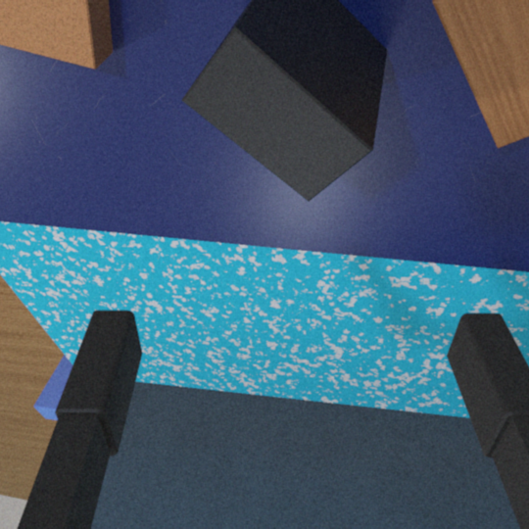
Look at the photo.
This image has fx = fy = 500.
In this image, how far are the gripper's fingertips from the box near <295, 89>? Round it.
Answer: Approx. 10 cm
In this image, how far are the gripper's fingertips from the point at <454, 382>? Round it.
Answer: Approx. 37 cm
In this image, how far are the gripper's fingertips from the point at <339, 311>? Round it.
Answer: Approx. 29 cm
